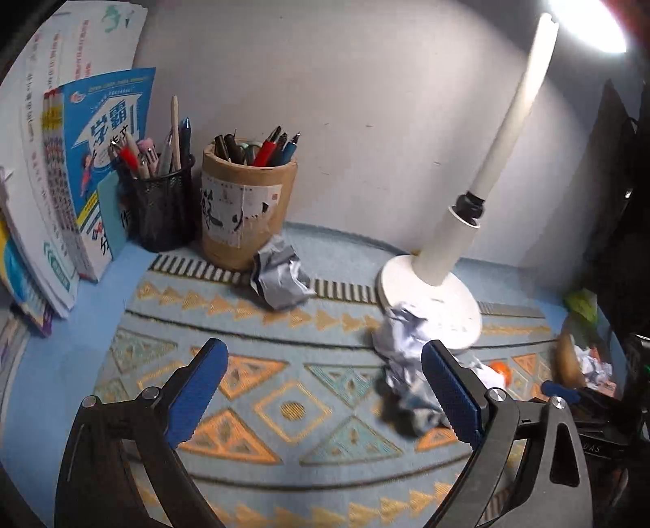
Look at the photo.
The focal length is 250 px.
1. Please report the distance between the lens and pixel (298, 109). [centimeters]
around 23.7 centimeters
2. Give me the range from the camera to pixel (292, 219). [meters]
around 0.335 meters
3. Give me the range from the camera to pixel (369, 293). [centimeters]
around 29.7 centimeters
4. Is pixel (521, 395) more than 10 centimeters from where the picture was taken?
yes
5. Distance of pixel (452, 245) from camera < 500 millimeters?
yes
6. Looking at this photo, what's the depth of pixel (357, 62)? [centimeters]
around 19.9 centimeters
